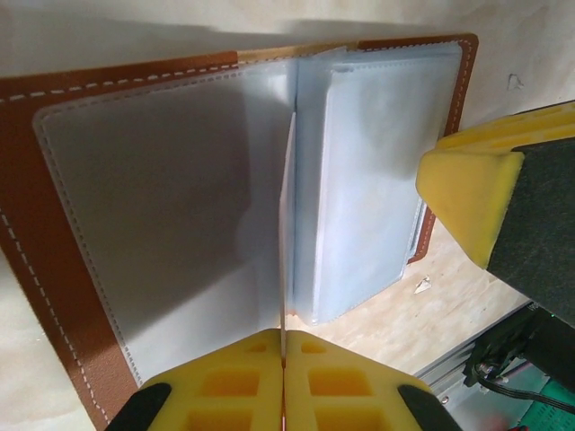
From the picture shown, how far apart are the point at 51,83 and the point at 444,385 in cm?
37.9

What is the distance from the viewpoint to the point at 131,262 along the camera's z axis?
9.8cm

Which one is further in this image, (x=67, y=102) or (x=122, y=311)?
(x=122, y=311)

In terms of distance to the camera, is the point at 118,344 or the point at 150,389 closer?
the point at 150,389

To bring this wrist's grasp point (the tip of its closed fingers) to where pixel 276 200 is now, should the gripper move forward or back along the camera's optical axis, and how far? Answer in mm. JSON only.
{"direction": "forward", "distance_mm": 23}

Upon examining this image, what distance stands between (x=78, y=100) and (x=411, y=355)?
0.844 feet

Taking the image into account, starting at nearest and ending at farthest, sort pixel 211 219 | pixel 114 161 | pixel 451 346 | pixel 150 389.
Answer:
pixel 150 389
pixel 114 161
pixel 211 219
pixel 451 346

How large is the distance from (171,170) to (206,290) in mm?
44

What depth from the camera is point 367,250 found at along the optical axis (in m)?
0.14

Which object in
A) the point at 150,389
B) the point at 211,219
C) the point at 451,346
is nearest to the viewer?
the point at 150,389

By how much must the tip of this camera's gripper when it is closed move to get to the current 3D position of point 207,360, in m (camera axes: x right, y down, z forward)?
(-0.016, -0.005, -0.021)

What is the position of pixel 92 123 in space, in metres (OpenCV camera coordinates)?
(-0.042, -0.021, 0.078)

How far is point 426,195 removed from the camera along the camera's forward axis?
0.12 meters

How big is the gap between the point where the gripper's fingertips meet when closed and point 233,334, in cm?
4.7

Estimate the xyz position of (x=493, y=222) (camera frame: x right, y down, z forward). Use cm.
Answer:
(5.9, 0.1, 9.8)

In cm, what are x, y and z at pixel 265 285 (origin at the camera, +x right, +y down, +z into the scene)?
(-0.6, 2.5, 13.2)

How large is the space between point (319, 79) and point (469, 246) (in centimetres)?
6.6

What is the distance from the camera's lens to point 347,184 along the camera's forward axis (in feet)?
0.37

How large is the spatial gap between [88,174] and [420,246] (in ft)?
0.48

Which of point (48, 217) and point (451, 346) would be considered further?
point (451, 346)

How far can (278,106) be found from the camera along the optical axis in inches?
3.96

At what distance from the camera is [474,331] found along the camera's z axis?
0.31 meters

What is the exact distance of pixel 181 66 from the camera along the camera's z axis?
8.3 centimetres

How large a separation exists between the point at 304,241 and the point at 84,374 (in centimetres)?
8.0

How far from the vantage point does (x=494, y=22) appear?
0.447 feet

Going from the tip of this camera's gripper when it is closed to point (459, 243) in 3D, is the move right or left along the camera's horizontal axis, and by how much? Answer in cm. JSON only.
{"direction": "right", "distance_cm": 5.5}

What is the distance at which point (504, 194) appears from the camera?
0.307ft
